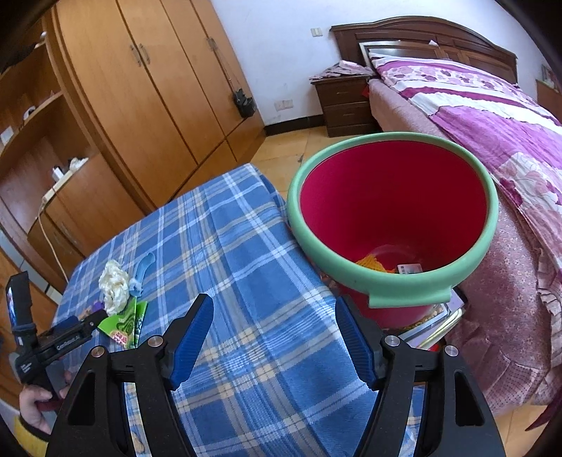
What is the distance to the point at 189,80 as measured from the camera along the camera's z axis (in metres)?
0.983

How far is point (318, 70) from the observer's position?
4.823 feet

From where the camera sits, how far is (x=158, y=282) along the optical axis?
0.259 metres

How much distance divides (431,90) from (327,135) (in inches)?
42.97

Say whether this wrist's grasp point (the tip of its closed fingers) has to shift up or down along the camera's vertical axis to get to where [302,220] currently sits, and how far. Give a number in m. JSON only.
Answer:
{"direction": "up", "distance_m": 0.056}

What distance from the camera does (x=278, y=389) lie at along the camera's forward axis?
134 millimetres

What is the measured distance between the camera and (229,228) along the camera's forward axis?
0.924 ft

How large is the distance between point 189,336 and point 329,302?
123 mm

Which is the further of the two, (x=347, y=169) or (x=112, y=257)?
(x=112, y=257)

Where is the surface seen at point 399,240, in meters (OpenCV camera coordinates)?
(0.242, 0.000, 0.378)

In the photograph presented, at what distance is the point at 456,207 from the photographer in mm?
222

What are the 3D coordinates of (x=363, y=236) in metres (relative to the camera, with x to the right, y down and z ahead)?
(0.167, -0.008, 0.394)

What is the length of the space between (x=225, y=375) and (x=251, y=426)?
0.164 feet

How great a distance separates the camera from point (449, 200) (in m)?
0.235

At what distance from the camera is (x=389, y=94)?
0.893 meters

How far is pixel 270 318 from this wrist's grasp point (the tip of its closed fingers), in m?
0.058

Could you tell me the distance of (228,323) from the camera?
187mm

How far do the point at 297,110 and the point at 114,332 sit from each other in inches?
86.00

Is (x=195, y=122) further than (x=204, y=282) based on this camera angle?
Yes

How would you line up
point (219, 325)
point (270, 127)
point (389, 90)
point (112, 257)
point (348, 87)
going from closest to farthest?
1. point (219, 325)
2. point (112, 257)
3. point (389, 90)
4. point (348, 87)
5. point (270, 127)

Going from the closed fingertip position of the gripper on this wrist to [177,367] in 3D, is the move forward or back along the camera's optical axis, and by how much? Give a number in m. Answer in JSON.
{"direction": "back", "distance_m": 0.064}

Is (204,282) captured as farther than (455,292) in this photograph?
No

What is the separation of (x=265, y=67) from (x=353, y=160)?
6.365ft

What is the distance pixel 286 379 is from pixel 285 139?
2.044m

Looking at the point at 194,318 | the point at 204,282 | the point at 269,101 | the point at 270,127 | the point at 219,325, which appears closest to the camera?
the point at 194,318

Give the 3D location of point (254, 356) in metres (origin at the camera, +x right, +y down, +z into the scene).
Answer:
(-0.018, 0.094, 0.159)

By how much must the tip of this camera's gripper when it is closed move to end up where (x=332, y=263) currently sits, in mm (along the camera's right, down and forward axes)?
(46, -18, 48)
